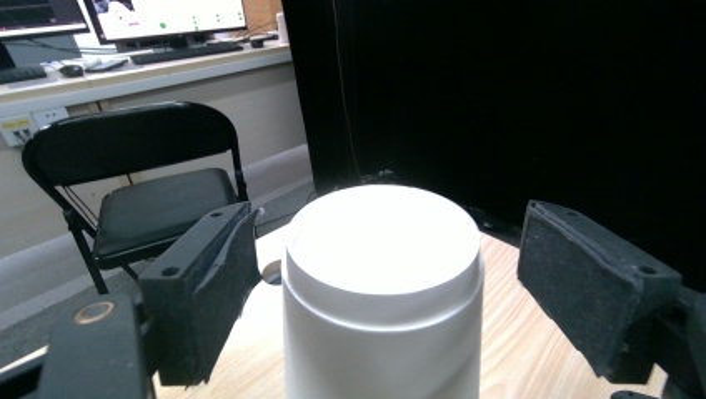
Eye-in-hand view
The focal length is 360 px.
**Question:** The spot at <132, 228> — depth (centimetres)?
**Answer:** 98.3 centimetres

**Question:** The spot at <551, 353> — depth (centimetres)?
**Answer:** 34.9 centimetres

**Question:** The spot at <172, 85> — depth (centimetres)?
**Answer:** 135.4 centimetres

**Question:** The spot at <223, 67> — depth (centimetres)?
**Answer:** 145.1 centimetres

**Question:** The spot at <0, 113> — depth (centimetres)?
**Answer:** 104.4 centimetres

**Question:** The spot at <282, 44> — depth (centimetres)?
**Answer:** 166.3 centimetres

